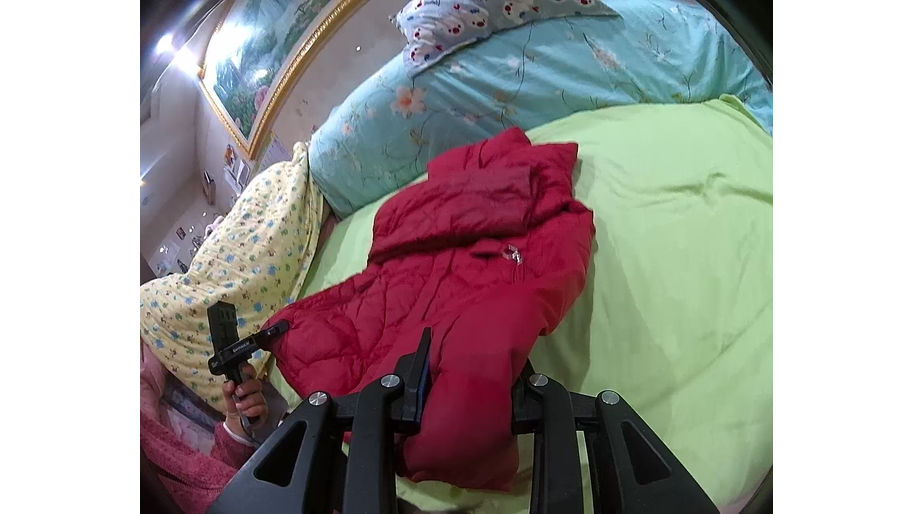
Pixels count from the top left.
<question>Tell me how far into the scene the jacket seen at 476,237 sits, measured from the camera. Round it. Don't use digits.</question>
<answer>Thirty-six centimetres.</answer>
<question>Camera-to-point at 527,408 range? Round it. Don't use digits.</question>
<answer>Seven centimetres.</answer>
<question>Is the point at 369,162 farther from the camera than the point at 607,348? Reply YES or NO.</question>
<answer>YES.</answer>
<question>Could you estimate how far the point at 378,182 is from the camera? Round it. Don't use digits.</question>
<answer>Seventy-seven centimetres.</answer>
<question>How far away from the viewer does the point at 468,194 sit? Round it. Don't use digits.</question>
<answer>Thirty-nine centimetres.</answer>
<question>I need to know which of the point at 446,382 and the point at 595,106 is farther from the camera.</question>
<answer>The point at 595,106.</answer>
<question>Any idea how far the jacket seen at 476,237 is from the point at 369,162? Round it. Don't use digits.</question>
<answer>Fifty-six centimetres.</answer>
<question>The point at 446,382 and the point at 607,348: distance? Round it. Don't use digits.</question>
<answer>Seventeen centimetres.</answer>
